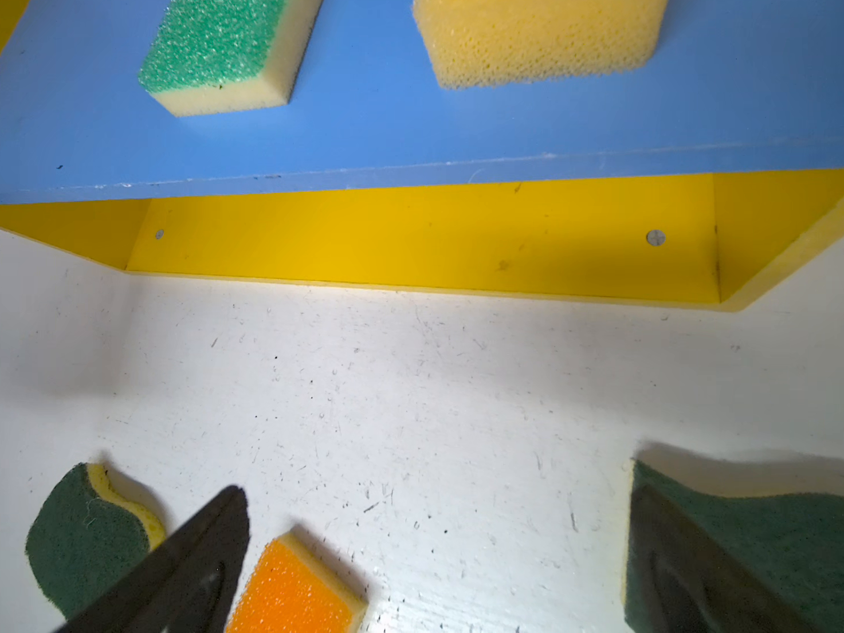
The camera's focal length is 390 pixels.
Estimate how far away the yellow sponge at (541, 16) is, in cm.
10.9
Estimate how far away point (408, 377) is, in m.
0.261
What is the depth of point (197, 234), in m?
0.356
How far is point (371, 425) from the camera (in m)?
0.259
